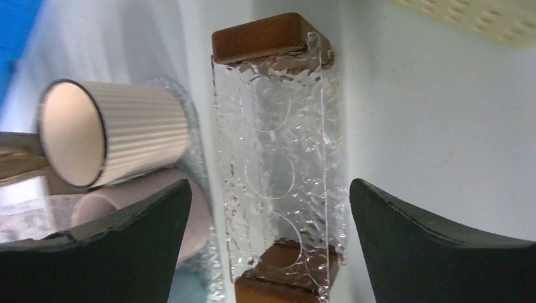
> Camera view: the blue bin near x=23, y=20 left or right of the gripper?
Left
> How much more forward travel do the fingers need to be level with the blue bin, in mm?
About 285 mm
